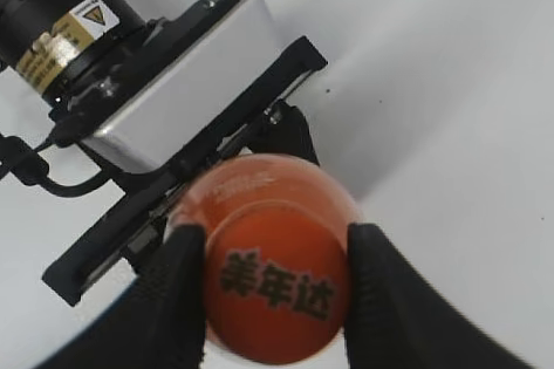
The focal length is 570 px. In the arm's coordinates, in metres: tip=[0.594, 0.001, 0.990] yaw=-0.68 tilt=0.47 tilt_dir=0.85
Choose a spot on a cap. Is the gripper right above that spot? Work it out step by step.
Cap: at (278, 289)
Where the gripper would land: (279, 273)
Error right in the picture ~ -0.001 m
Error up in the picture ~ -0.001 m
Picture right, in the arm's axes = (cos(yaw), sin(yaw)) = (cos(-0.68), sin(-0.68)) = (0.778, -0.629)
Picture up, in the arm's axes = (-sin(yaw), cos(yaw)) = (0.629, 0.778)
Move = error right * picture right + error up * picture up = -0.001 * (0.778, -0.629) + (-0.001) * (0.629, 0.778) = (-0.001, 0.000) m
New position = tip + move = (0.594, 0.001) + (-0.001, 0.000) = (0.593, 0.001) m
Distance to move = sqrt((-0.001)**2 + 0.000**2) = 0.001 m
Lined up (within 0.02 m)? 0.001 < 0.02, so yes
